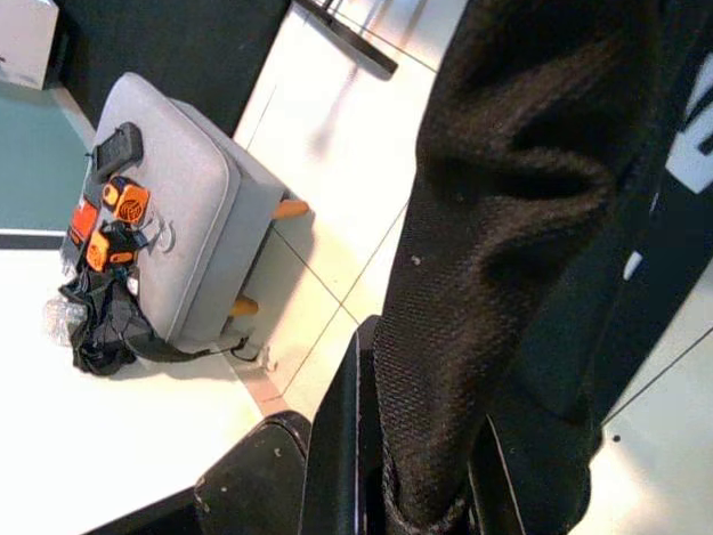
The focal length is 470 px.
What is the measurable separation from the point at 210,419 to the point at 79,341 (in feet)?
1.108

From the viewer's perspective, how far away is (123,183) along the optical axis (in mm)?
984

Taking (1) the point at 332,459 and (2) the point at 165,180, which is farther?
(2) the point at 165,180

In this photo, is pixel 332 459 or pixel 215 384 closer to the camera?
pixel 332 459

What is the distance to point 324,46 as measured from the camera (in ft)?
3.701

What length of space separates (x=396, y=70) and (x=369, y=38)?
118mm

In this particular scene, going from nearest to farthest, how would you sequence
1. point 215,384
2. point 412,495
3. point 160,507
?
point 412,495
point 160,507
point 215,384

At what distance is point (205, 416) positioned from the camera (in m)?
1.094

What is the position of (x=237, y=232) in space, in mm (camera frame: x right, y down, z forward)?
(-257, -76, 1006)

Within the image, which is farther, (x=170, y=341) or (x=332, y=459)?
(x=170, y=341)

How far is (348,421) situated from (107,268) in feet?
3.498

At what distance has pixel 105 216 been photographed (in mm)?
1078

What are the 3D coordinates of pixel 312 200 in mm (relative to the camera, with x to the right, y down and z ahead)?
(-113, -171, 1182)

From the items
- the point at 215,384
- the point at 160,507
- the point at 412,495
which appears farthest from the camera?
the point at 215,384

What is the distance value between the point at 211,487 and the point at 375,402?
94.6cm

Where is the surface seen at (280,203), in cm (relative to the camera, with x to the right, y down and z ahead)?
(-18.1, -15.1, 110.3)

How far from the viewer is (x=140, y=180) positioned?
1.012 metres

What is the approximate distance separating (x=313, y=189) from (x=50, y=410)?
742 millimetres

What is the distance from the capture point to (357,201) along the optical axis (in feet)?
3.595

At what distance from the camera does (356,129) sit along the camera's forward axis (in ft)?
3.558

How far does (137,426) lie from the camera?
999 mm

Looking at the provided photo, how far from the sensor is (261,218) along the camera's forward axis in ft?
3.413

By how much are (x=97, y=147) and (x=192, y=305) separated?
1.436 feet
